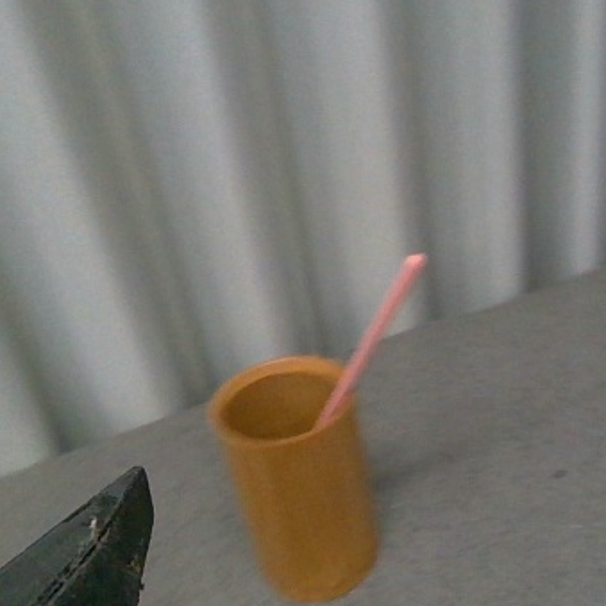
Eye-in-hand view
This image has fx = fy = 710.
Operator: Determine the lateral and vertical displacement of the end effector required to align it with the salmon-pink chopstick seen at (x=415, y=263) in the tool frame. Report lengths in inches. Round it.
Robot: Move 1 inch to the right and 3 inches down.
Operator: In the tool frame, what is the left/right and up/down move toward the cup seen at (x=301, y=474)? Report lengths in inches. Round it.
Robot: The in-plane displacement from the gripper axis to the cup seen at (x=301, y=474) amounts to 2 inches to the left and 7 inches down.
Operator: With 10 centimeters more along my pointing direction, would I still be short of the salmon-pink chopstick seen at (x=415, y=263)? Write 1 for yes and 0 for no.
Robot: 1
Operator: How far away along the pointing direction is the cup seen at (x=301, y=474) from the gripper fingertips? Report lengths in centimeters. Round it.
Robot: Something like 21 centimeters.
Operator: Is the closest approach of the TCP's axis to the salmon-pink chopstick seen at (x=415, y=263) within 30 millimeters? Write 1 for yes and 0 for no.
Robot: 0
